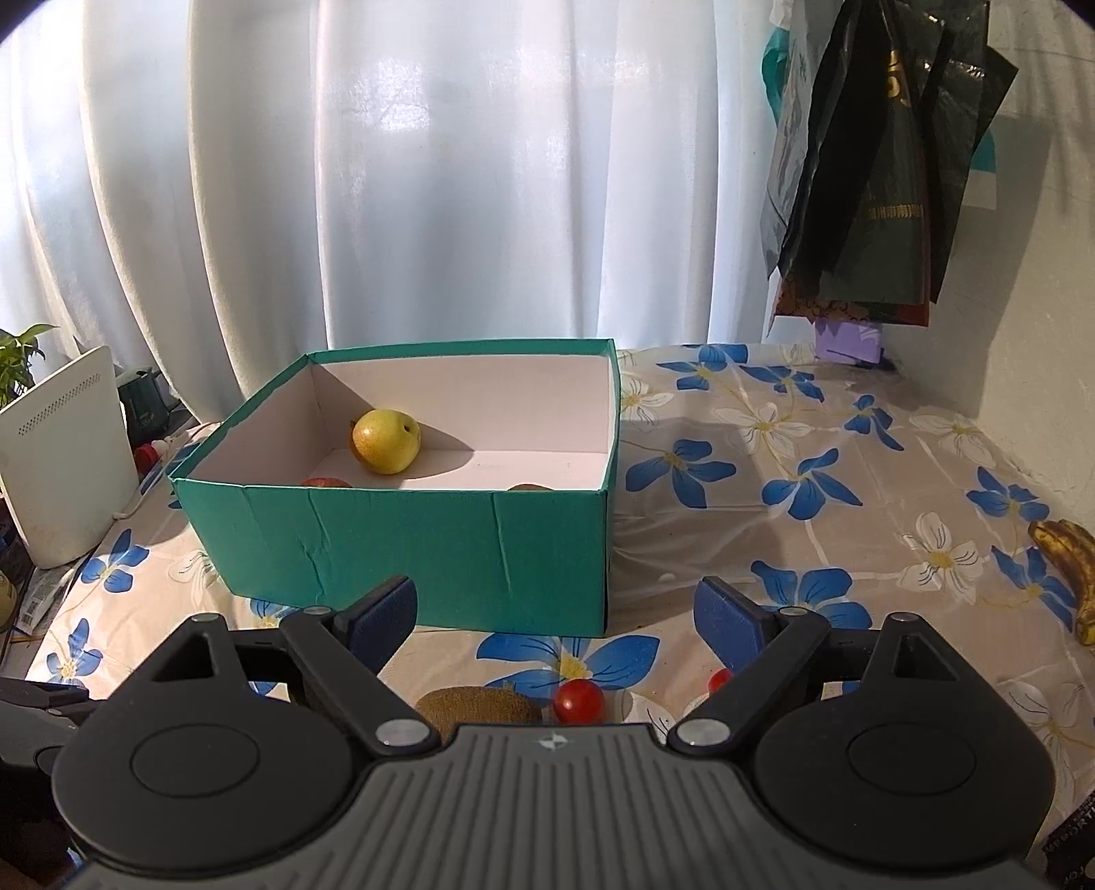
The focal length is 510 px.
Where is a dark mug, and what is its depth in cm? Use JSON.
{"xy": [144, 404], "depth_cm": 52.9}
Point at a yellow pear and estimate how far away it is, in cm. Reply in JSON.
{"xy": [387, 440], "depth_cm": 41.6}
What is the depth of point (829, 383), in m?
0.564
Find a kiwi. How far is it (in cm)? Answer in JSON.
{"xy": [476, 706], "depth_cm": 22.5}
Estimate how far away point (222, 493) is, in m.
0.262
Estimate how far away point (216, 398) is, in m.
0.584
